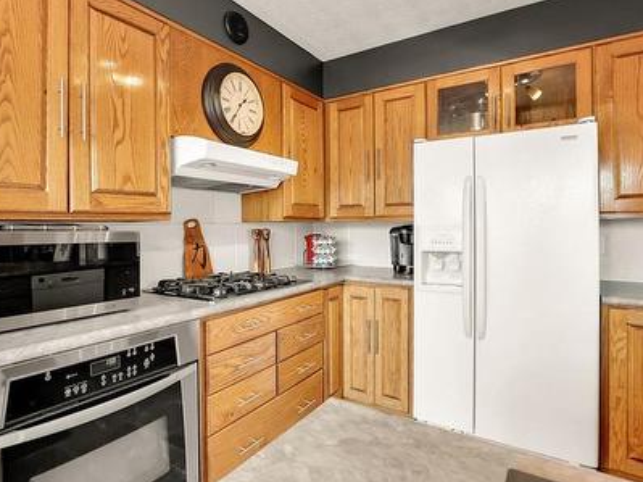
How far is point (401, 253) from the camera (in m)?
2.504
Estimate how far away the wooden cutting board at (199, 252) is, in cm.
210.4
